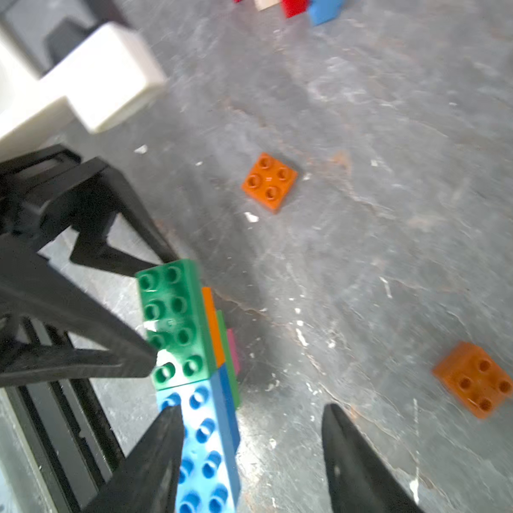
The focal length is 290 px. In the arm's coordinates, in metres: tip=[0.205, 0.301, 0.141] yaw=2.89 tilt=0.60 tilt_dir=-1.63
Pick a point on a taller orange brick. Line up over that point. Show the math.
Taller orange brick: at (474, 379)
Where the gripper would land: (273, 346)
Error right in the picture ≈ 0.131 m
Error up in the picture ≈ -0.012 m
Picture right, in the arm's axes = (cos(yaw), sin(yaw)) = (cos(2.89), sin(2.89)) = (-0.969, 0.249)
Picture up, in the arm's axes = (-sin(yaw), cos(yaw)) = (-0.249, -0.969)
Move = error right · picture right + error up · picture up = 0.131 · (-0.969, 0.249) + (-0.012) · (-0.249, -0.969) = (-0.124, 0.044) m
New position = tip + move = (0.205, 0.301) + (-0.124, 0.044) = (0.081, 0.345) m
Distance to move = √((-0.124)² + 0.044²) = 0.132 m
Already lined up (within 0.02 m)? 0.132 ≥ 0.02, so no
